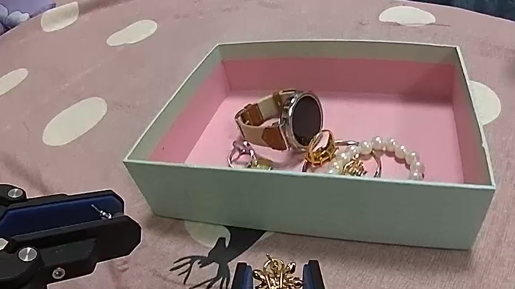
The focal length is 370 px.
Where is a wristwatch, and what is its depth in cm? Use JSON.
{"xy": [285, 119], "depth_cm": 23.2}
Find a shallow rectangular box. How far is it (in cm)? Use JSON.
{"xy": [407, 92], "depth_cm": 28.0}
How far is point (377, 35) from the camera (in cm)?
35.5
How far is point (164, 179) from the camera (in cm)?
20.0
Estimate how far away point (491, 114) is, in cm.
25.2
